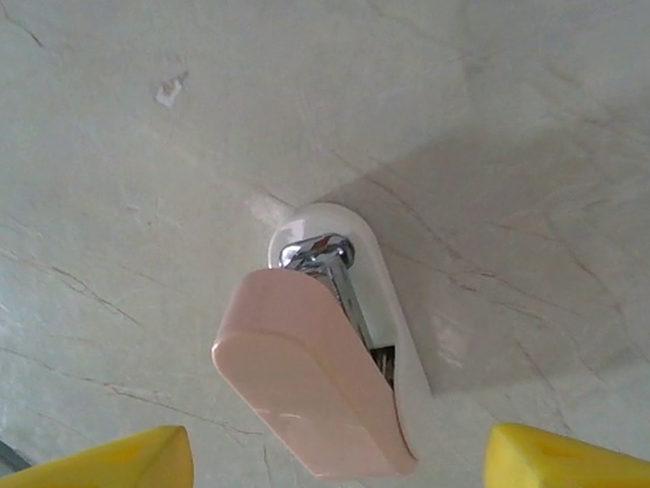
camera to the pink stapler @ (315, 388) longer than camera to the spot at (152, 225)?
No
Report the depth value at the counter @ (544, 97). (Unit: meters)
0.108 meters
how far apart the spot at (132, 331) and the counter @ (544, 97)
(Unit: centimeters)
13.3 centimeters
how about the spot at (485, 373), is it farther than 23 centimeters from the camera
No
